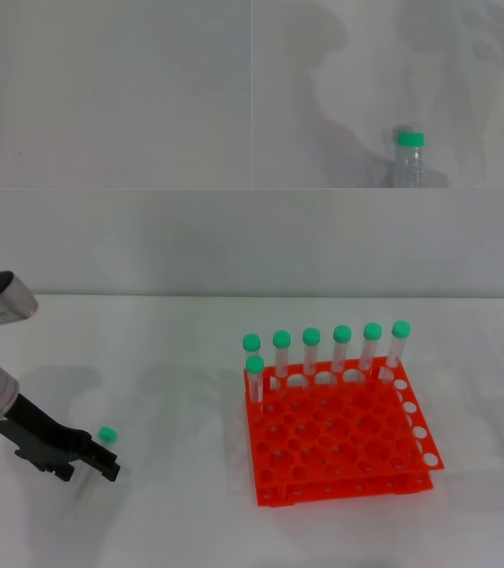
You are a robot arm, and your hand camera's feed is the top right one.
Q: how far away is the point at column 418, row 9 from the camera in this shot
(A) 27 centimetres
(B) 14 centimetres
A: (A) 27 centimetres
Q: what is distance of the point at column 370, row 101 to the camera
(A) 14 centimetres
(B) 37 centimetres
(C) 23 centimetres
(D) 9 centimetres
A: (C) 23 centimetres
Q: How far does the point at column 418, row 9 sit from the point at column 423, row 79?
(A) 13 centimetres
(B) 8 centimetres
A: (B) 8 centimetres
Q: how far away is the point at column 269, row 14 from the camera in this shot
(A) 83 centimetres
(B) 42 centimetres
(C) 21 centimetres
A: (C) 21 centimetres
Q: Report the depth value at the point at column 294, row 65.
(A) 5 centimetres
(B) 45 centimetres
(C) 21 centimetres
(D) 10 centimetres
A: (C) 21 centimetres
